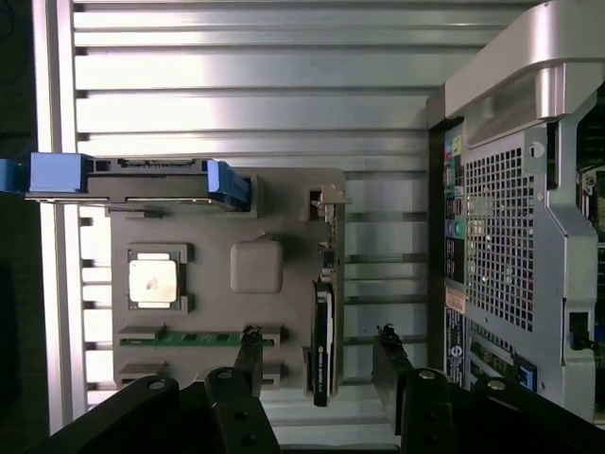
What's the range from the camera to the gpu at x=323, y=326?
27.6 cm.
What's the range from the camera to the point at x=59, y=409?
35.6 cm.
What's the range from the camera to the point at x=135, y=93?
35.1 cm.
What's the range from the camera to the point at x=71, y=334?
35.5 cm.
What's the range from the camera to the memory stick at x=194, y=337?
33.8 cm.
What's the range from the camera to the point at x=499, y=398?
9.1 cm.
